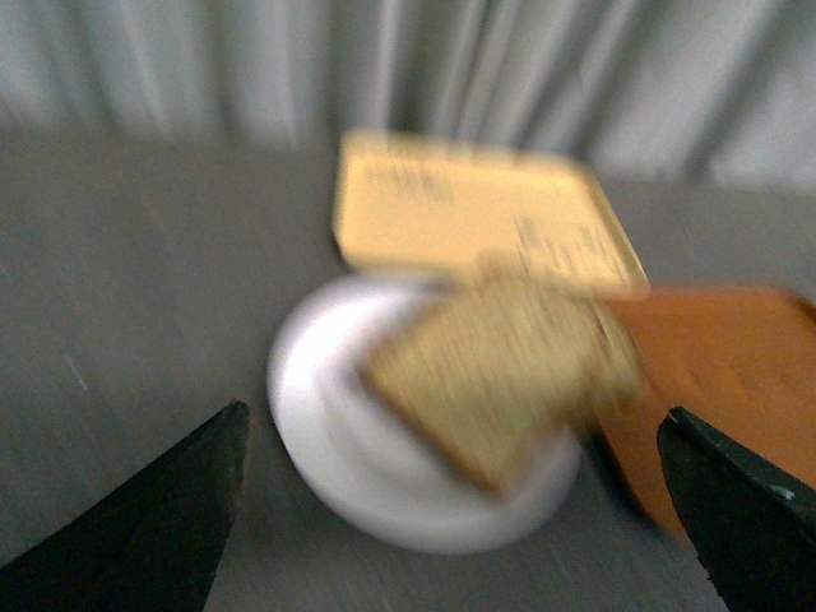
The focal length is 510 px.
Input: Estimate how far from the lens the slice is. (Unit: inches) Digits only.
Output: 12.6
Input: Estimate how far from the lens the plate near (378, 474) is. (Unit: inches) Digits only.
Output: 12.4
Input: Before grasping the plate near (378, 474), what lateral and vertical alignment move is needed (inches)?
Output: left by 1.1; down by 6.9
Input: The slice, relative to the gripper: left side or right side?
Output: right
